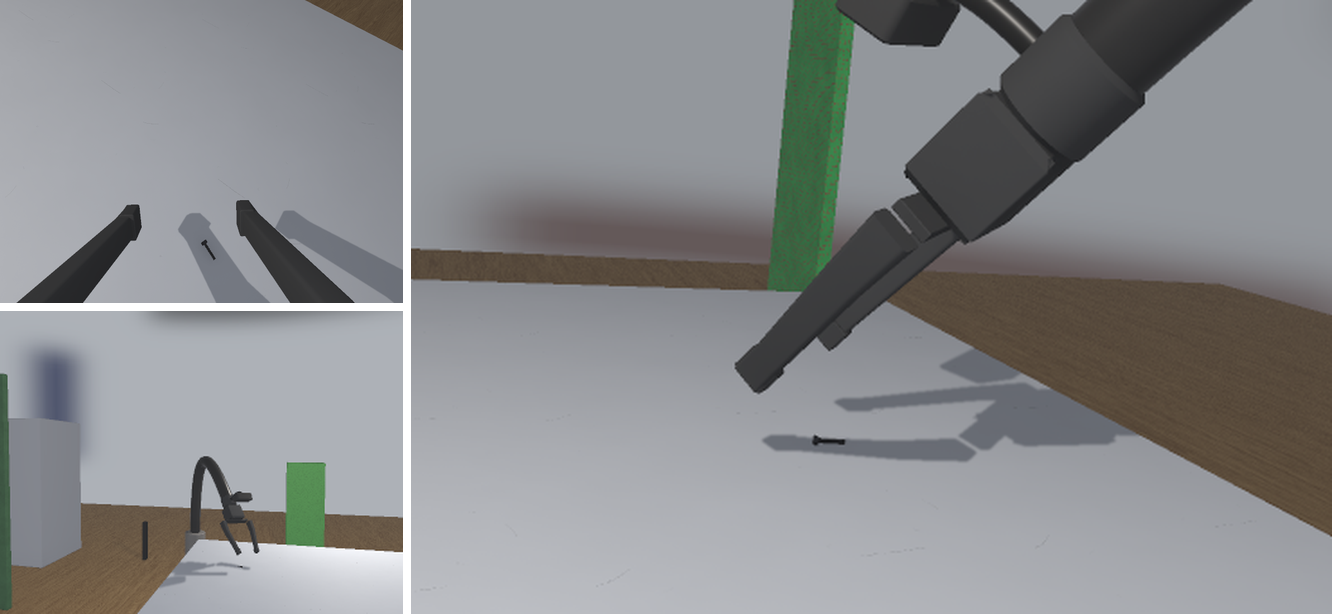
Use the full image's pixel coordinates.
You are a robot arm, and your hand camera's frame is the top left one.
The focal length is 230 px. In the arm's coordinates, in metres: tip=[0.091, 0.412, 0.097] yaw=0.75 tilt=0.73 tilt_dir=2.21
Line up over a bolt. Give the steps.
Bolt: at (208, 248)
Spot straight below the gripper: (186, 227)
Gap right in the picture ~ 0.018 m
Gap up in the picture ~ -0.018 m
Picture right, in the arm's axes = (cos(yaw), sin(yaw)) = (cos(0.75), sin(0.75)) = (0.732, 0.682)
Picture up, in the arm's axes = (-sin(yaw), cos(yaw)) = (-0.682, 0.732)
Move = gap right * picture right + gap up * picture up = 0.018 * (0.732, 0.682) + (-0.018) * (-0.682, 0.732) = (0.025, -0.001) m
Target = tip + move = (0.091, 0.412) + (0.025, -0.001) = (0.116, 0.411) m
Distance to move = sqrt(0.025**2 + (-0.001)**2) = 0.025 m
Lined up before the move (within 0.02 m)? 0.025 >= 0.02, so no
